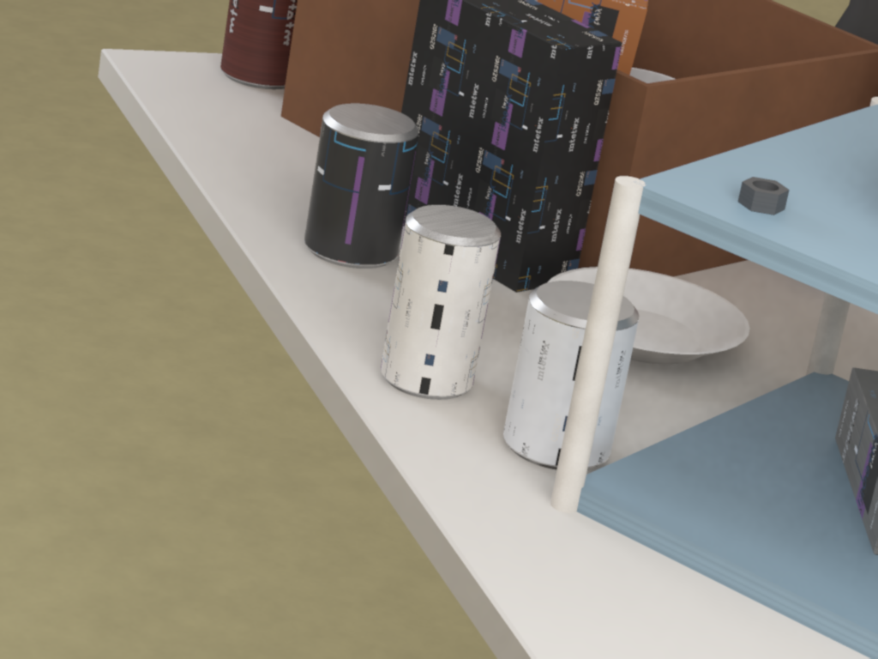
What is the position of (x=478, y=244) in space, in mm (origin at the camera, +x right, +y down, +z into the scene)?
(26, -58, 1824)

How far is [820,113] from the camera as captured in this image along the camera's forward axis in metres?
2.206

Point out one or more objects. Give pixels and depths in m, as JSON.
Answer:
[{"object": "can", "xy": [440, 301], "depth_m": 1.835}]

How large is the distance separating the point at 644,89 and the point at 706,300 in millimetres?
170

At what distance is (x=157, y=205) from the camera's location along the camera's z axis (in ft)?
15.289

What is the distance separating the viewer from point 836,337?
6.454ft

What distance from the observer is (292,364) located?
4.150 meters

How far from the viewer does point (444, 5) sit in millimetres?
2085

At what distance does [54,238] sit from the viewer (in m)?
4.450

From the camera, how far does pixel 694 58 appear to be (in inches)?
93.97

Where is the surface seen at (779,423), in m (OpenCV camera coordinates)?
(0.238, 0.066, 1.884)

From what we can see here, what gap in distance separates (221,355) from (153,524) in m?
0.576

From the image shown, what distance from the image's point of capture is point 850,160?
1771 millimetres

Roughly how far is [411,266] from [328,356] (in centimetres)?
11.1

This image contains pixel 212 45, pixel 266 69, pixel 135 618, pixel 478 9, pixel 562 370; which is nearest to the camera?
pixel 562 370

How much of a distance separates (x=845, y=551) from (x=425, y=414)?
0.308 metres

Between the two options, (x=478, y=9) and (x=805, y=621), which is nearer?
(x=805, y=621)

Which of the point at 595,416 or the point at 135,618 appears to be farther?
the point at 135,618
